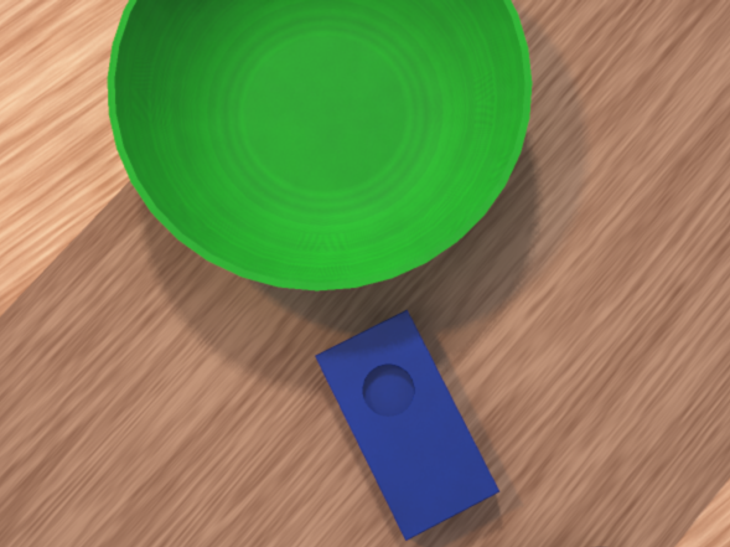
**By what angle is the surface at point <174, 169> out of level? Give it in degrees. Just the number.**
46

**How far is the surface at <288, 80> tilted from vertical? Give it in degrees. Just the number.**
90

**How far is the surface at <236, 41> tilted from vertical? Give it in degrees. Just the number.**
61

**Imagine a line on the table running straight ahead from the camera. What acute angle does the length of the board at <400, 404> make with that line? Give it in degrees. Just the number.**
22

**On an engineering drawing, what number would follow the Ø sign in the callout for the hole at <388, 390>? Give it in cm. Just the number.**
2

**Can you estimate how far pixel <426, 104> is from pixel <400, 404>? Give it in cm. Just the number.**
13

